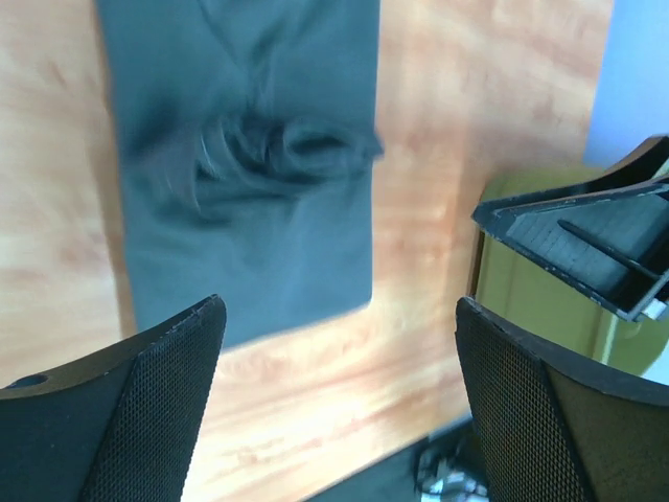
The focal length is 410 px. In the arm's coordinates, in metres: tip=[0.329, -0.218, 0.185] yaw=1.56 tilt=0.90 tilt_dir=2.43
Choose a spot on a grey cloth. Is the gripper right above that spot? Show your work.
Grey cloth: pixel (243, 98)
Where the gripper would land: (201, 249)
Error right in the image ~ 0.037 m
Error up in the image ~ 0.093 m
Image right, in the arm's axes = (cos(yaw), sin(yaw)) = (cos(1.56), sin(1.56)) = (0.011, 1.000)
Image up, in the arm's axes = (-sin(yaw), cos(yaw)) = (-1.000, 0.011)
Move = error right * image right + error up * image up = 0.037 * (0.011, 1.000) + 0.093 * (-1.000, 0.011) = (-0.093, 0.038) m
Target = tip + move = (0.329, -0.218) + (-0.093, 0.038) = (0.236, -0.180) m
Distance to move = sqrt((-0.093)**2 + 0.038**2) = 0.100 m
Lined up (within 0.02 m)? 0.100 >= 0.02, so no
